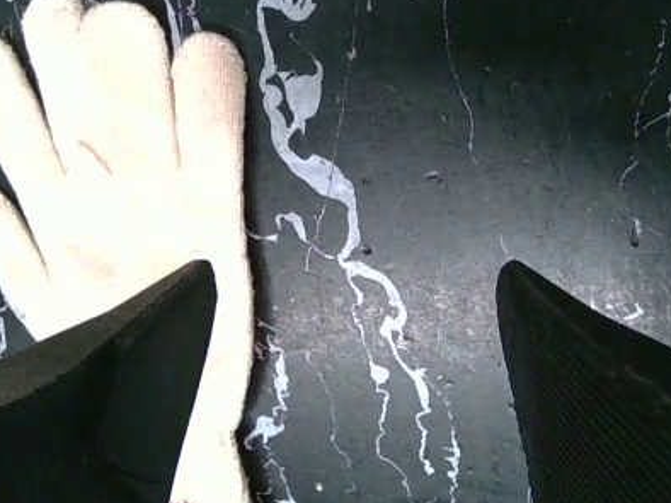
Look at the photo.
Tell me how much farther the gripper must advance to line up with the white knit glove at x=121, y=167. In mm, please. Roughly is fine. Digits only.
78
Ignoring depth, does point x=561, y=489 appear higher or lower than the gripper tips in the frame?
lower
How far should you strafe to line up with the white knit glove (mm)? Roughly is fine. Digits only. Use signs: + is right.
-86
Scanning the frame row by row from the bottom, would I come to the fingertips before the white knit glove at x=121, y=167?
yes
